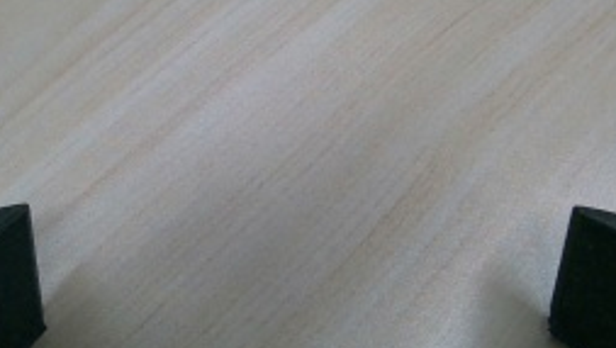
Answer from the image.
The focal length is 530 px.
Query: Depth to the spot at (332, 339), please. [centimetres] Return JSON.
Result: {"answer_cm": 9.6}
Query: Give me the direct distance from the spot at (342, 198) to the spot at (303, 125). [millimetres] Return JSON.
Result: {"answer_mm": 19}
